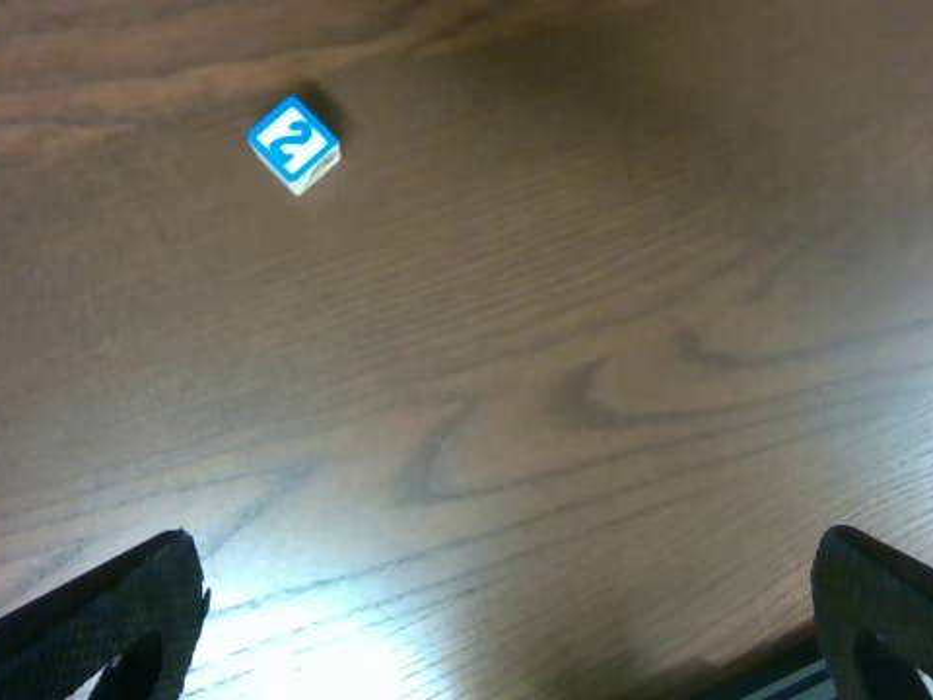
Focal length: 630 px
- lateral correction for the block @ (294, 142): left
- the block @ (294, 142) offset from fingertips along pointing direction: 0.224 m
